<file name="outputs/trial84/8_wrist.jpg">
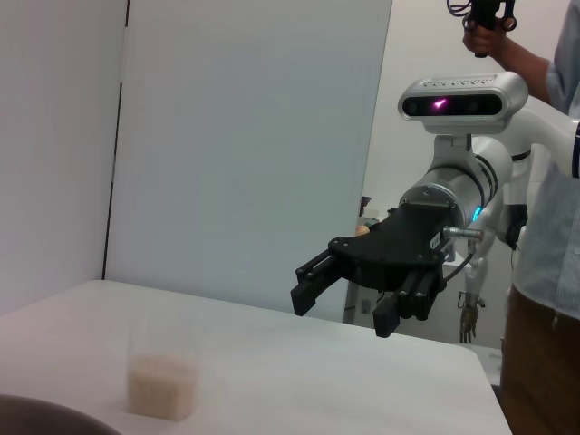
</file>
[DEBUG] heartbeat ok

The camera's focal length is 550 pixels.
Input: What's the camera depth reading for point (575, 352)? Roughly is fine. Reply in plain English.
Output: Depth: 35 inches.
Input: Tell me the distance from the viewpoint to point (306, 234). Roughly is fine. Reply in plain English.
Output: Somewhere near 33 inches.
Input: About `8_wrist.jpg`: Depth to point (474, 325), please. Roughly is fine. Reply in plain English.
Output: It's 96 inches away.
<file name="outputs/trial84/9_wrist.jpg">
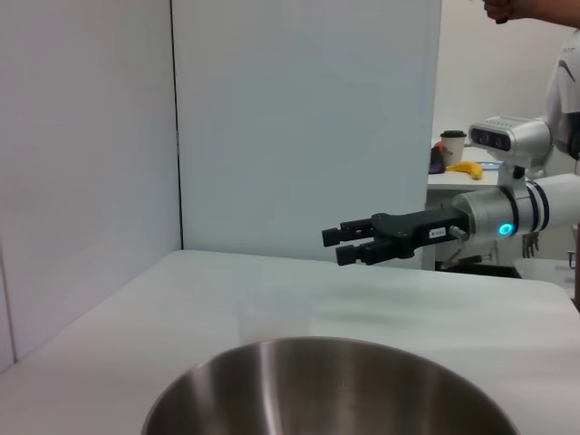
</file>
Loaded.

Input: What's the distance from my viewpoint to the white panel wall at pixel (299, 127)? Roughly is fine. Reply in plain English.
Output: Close to 33 inches.
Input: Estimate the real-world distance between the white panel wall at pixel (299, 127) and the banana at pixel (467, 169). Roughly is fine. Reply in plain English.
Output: Just about 48 inches.
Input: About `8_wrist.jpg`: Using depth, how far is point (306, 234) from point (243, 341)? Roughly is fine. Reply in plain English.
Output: approx 8 inches
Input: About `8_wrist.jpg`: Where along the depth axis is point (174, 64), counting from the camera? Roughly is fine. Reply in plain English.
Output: About 33 inches.
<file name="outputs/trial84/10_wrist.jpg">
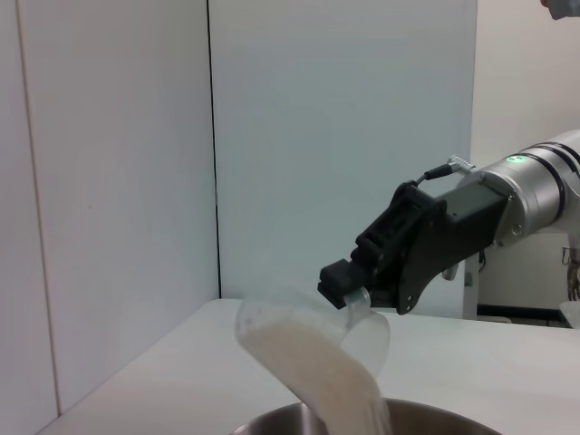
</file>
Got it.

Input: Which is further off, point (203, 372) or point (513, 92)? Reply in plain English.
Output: Point (513, 92) is further away.
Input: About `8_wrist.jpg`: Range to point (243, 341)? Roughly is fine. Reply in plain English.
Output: It's about 27 inches away.
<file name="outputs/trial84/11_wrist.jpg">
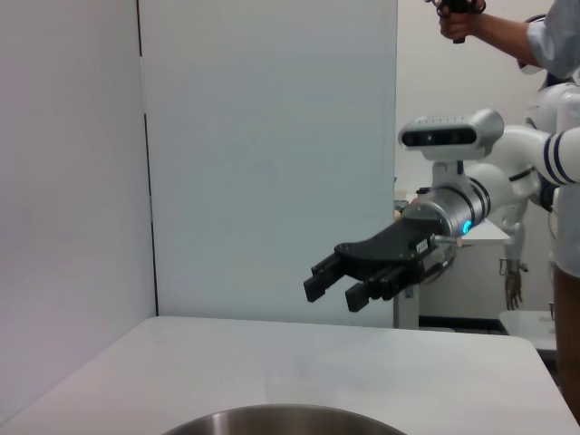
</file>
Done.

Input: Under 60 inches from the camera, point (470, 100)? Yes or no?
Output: no
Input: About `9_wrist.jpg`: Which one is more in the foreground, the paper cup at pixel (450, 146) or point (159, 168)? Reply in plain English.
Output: Point (159, 168) is closest.
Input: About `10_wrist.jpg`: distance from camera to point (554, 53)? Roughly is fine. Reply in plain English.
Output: It's about 91 inches away.
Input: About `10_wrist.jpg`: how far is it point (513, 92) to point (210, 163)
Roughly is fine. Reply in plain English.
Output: Close to 75 inches.
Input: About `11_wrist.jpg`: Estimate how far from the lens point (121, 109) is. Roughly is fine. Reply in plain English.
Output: Close to 32 inches.
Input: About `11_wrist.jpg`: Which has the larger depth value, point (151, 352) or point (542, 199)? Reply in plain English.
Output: Point (542, 199) is further away.
